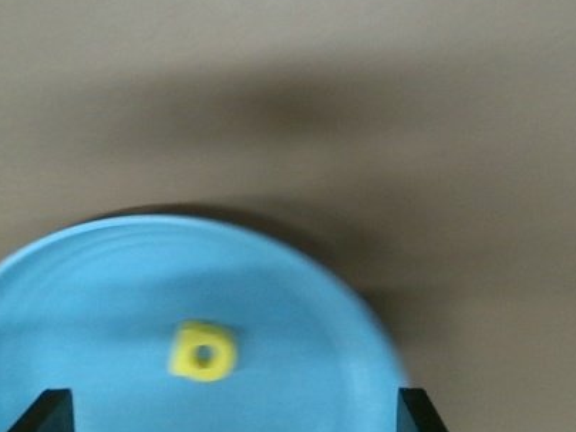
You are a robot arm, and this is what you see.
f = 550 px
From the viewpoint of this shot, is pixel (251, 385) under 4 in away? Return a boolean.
false
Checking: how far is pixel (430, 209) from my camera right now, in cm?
About 22.3 cm.
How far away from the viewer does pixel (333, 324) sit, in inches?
Roughly 9.1 in from the viewpoint.
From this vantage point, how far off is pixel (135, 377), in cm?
Pixel (135, 377) sits about 24.6 cm away.
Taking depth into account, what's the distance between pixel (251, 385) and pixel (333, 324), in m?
~0.049 m
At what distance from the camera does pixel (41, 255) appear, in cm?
About 21.1 cm from the camera.
